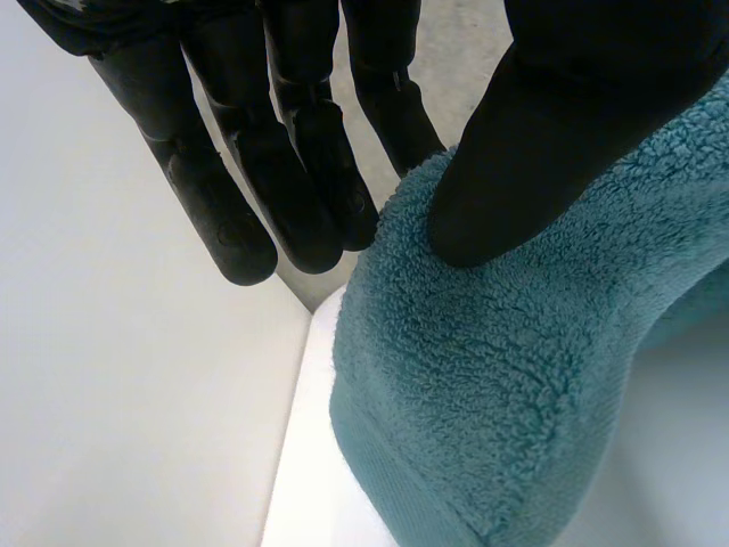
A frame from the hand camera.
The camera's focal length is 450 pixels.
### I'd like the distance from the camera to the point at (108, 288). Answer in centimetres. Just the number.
34.8

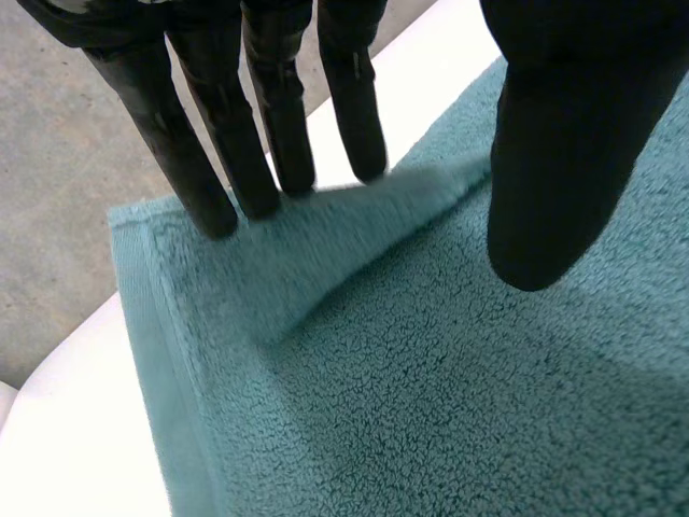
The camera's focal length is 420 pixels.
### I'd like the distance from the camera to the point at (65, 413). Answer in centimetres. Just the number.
33.1

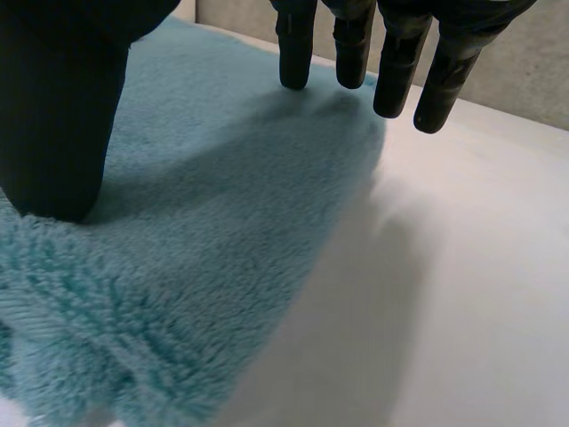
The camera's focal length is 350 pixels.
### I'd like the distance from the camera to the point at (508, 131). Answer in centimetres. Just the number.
43.5

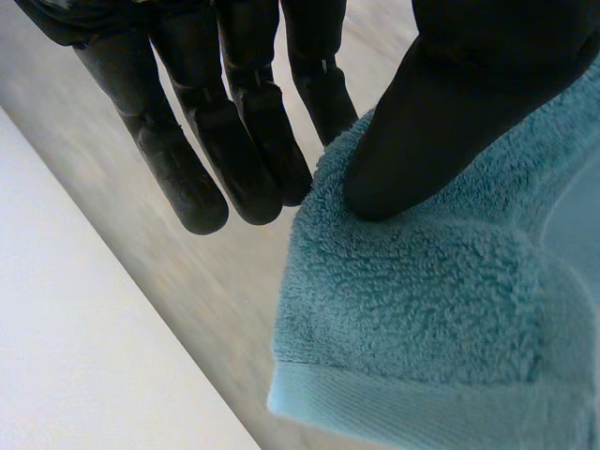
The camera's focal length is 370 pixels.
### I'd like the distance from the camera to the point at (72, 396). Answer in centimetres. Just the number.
49.3

